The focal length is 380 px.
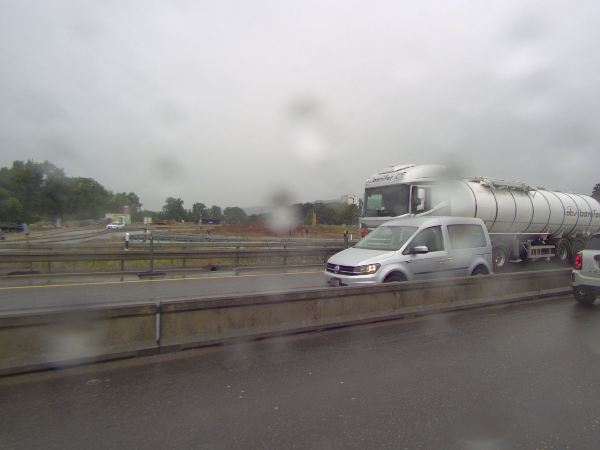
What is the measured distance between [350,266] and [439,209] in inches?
232

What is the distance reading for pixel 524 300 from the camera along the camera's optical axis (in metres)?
7.69

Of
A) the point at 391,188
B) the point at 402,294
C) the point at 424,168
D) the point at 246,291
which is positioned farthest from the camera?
the point at 246,291

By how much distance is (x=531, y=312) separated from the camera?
7.48m

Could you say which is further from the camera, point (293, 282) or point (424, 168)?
point (424, 168)

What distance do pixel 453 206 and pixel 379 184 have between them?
104 inches

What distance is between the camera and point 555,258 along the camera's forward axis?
736cm

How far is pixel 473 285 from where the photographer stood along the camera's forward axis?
7.42m

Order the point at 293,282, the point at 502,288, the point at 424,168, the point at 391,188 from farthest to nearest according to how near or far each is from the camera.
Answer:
the point at 391,188
the point at 424,168
the point at 293,282
the point at 502,288

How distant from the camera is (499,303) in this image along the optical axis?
24.7ft

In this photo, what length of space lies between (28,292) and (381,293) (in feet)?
34.6

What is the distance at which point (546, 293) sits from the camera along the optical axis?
8.49 metres

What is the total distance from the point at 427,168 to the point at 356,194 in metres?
2.57

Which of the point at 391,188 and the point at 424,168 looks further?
the point at 391,188

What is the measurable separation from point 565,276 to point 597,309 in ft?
2.43

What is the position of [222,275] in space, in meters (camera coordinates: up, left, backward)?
(-1.46, 2.32, -11.40)

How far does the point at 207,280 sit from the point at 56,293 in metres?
5.04

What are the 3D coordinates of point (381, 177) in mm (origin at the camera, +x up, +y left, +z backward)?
(1627, -2910, -13374)

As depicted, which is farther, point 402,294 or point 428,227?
point 428,227

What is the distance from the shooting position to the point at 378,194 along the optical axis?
13.3 meters

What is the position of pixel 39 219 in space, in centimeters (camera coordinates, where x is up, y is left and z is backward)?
(105, 4922, -7211)

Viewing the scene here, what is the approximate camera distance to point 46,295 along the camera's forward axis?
11.3 metres

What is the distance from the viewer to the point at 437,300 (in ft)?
22.5
